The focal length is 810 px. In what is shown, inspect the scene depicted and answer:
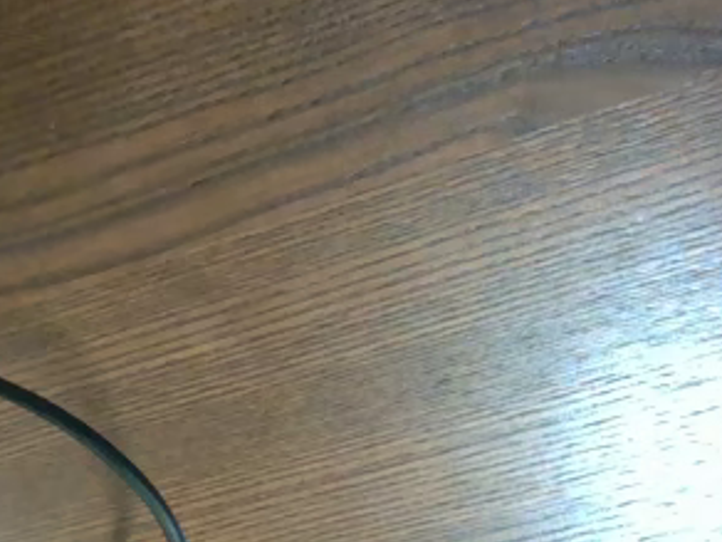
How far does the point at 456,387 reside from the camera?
20.9cm

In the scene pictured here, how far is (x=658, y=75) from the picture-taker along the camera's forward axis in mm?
194

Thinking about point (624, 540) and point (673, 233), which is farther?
point (624, 540)

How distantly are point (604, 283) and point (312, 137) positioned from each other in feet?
0.257

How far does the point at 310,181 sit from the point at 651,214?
3.12 inches

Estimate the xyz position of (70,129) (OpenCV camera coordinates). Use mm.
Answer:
(-66, -33, 177)

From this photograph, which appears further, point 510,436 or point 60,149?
point 510,436

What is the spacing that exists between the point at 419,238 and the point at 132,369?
7.7cm

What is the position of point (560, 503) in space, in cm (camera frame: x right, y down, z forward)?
(5.1, 6.2, 22.3)

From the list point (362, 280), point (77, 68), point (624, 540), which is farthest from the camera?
point (624, 540)

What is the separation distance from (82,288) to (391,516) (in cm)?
10.2

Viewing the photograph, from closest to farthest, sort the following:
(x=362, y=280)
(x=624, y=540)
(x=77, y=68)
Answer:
(x=77, y=68) < (x=362, y=280) < (x=624, y=540)

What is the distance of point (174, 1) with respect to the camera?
173 millimetres

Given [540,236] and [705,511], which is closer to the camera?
[540,236]

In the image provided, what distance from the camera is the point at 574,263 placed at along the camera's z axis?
0.204 metres

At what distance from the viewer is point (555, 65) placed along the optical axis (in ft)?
0.623

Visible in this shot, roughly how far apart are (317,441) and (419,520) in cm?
3.7

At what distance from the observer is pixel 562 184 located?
198 mm

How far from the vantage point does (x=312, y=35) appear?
0.590 ft

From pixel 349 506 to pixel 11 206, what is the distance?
0.117 m

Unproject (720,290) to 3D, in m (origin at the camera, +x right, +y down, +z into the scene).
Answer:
(0.083, 0.005, 0.210)

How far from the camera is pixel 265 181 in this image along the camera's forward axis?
18.7 centimetres

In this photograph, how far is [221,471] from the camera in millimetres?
207
